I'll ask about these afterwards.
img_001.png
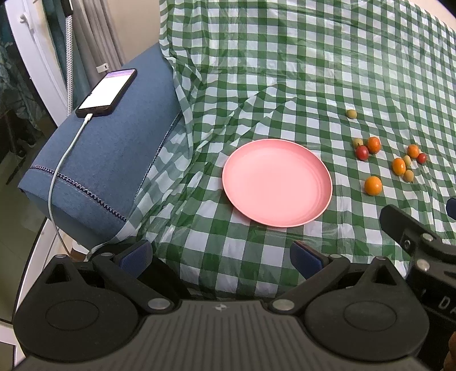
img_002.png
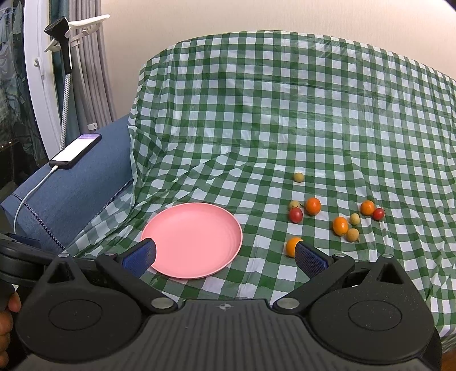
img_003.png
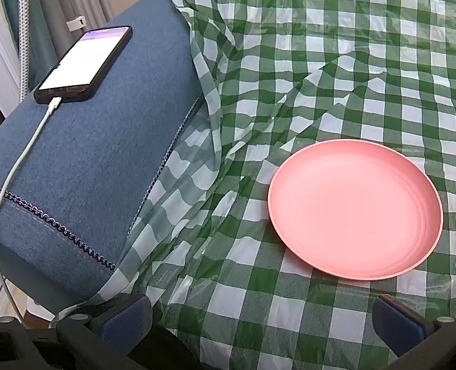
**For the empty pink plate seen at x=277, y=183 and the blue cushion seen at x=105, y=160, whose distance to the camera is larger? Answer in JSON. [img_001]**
{"result": "empty pink plate"}

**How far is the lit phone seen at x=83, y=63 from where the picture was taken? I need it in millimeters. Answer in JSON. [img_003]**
{"result_mm": 358}

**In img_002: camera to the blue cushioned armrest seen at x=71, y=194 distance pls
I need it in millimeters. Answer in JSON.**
{"result_mm": 358}

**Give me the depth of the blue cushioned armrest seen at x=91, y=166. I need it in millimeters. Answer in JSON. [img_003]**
{"result_mm": 301}

